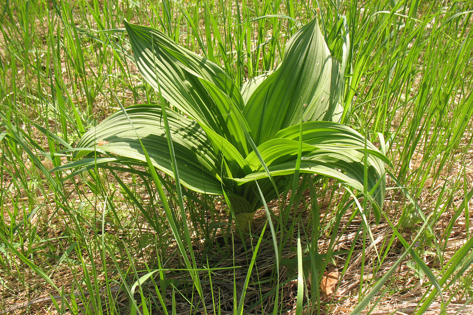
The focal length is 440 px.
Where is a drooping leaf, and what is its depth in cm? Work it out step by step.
Location: (157, 145)
Edges: (100, 123), (219, 167)
Size in the image = sqrt((219 - 100)^2 + (167 - 123)^2) = 127 px
Physical size ≈ 20.3 cm
Depth = focal length * physical size / size in the image = 440 * 20.3 / 127 = 70.3 cm
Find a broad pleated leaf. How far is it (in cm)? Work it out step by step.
Location: (335, 171)
Edges: (233, 179), (384, 175)
Size in the image = sqrt((384 - 233)^2 + (179 - 175)^2) = 151 px
Physical size ≈ 21.9 cm
Depth = focal length * physical size / size in the image = 440 * 21.9 / 151 = 63.8 cm
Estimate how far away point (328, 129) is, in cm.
66.0
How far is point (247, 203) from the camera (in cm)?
74.0
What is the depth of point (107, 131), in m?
0.68
